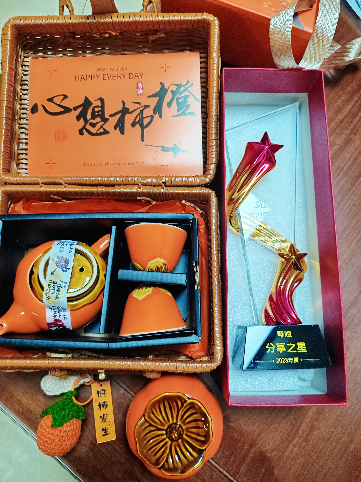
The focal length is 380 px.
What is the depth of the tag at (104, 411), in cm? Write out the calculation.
Edges: (100, 382), (106, 441)
Real span ≈ 6.7 cm
Apparent span = √((106 - 100)² + (441 - 382)²) = 59 px
Distance = focal length · real span / apparent span = 380 · 6.7 / 59 = 43.2 cm
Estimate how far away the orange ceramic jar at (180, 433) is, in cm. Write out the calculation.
Edges: (174, 374), (174, 479)
Real span ≈ 11.0 cm
Apparent span = 479 - 374 = 105 px
Distance = focal length · real span / apparent span = 380 · 11.0 / 105 = 39.8 cm
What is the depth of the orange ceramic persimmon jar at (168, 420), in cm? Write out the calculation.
Edges: (174, 374), (174, 479)
Real span ≈ 11.0 cm
Apparent span = 479 - 374 = 105 px
Distance = focal length · real span / apparent span = 380 · 11.0 / 105 = 39.8 cm
